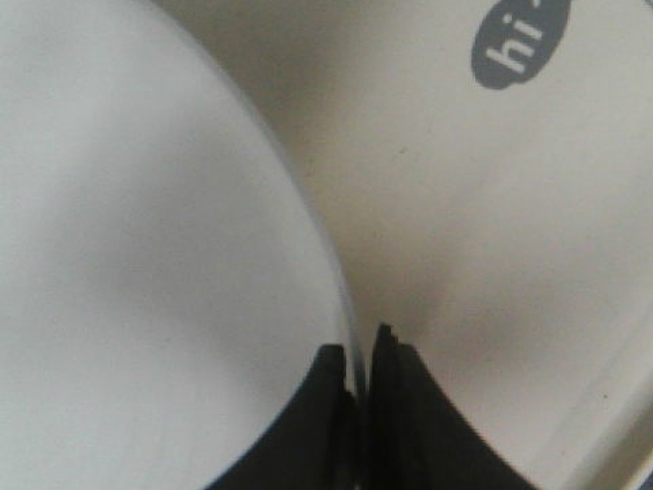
> Length of the straight line joining the tray at pixel 478,247 and the plate at pixel 99,288 (metres)? Leave out the unit.
0.092
> Length of the straight line joining the point at 201,59 and the point at 359,183 (metres)? Leave out the unit.
0.046
> Length of the straight line joining the point at 583,395 and the point at 207,335 (metres)? Leave out the unit.
0.094
> Length of the straight line joining the point at 629,378 and the point at 14,445 (metres)? Leave out the unit.
0.154
> Quick one: depth of the point at 486,235 (metres)? Leave out the unit.
0.160
> For this image, is the tray at pixel 478,247 less than 0.24 m away from the camera? Yes or no?
Yes.
> What is the depth value of the plate at pixel 99,288 (metres)? Leave out the unit.
0.165
